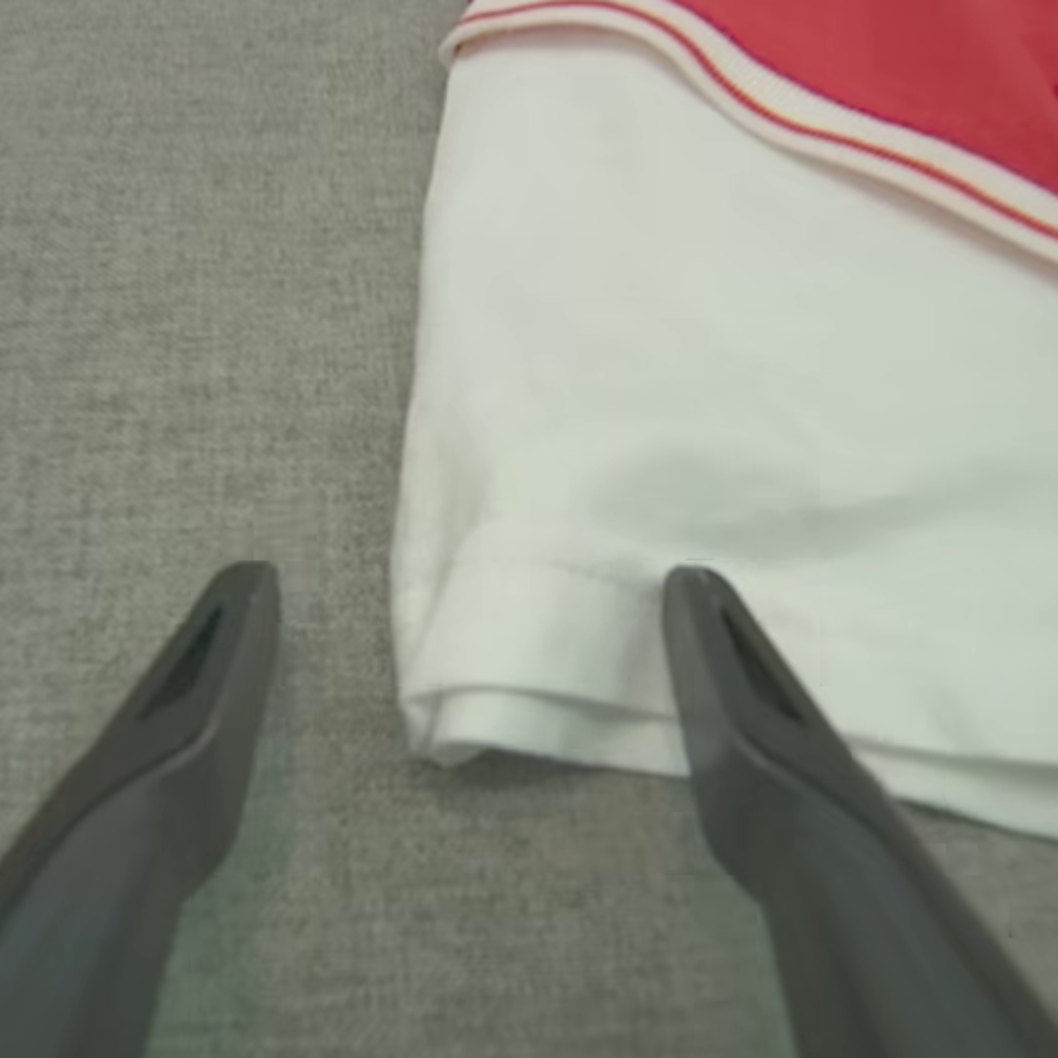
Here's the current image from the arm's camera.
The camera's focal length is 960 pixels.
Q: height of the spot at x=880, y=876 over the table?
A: 0.028 m
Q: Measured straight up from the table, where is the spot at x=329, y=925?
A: 0.000 m
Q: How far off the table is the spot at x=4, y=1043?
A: 0.035 m
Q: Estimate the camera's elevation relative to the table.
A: 0.100 m
